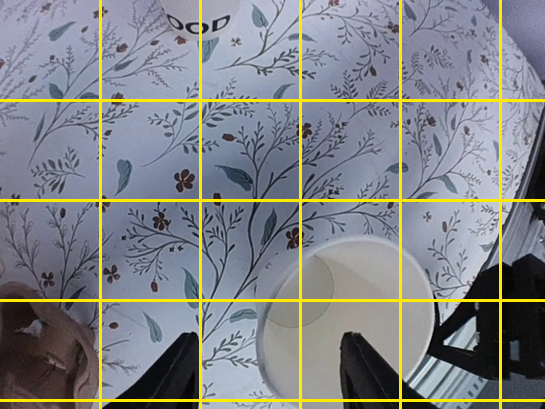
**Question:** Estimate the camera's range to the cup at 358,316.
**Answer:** 175 millimeters

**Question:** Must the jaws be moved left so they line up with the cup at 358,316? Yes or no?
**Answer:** no

